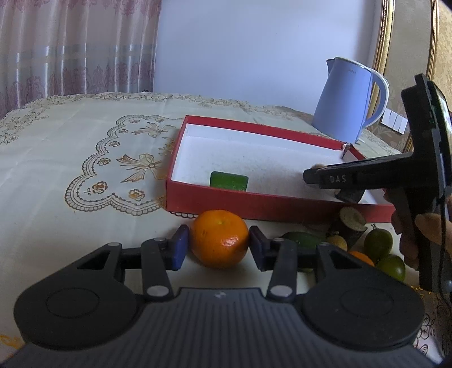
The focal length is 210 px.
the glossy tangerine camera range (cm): 13.0
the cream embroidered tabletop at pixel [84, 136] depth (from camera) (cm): 28.9
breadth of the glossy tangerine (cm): 3.9
